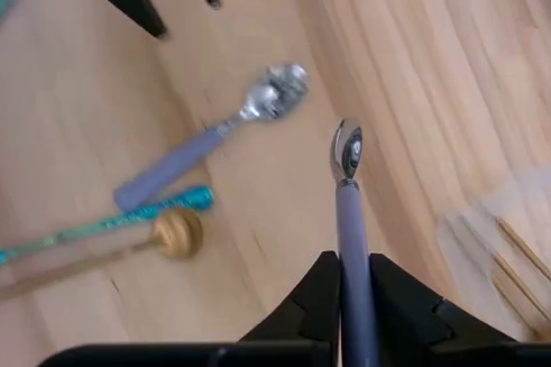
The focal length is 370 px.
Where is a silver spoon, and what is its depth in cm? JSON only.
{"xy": [275, 94], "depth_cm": 27.1}
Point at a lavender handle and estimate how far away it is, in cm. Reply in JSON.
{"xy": [138, 190], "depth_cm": 25.3}
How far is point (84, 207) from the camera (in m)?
0.248
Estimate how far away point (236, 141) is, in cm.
27.8
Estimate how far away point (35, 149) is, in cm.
24.3
